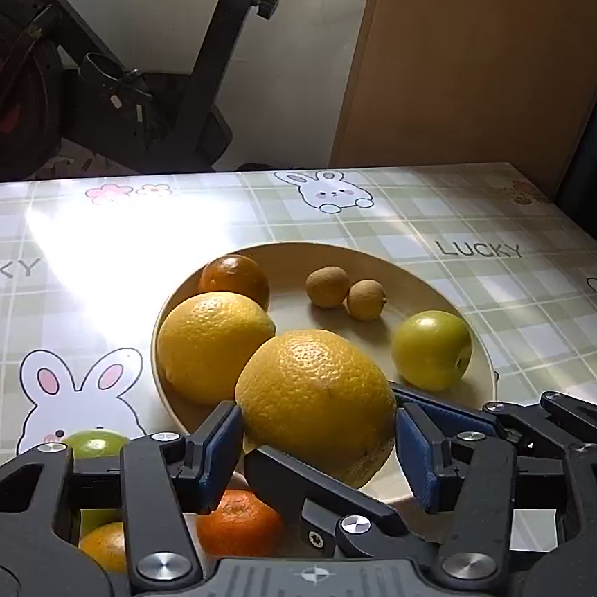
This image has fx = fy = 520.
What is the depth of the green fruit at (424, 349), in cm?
29.5
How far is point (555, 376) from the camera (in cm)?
33.6
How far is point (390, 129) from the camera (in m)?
0.63
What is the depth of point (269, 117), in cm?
132.1
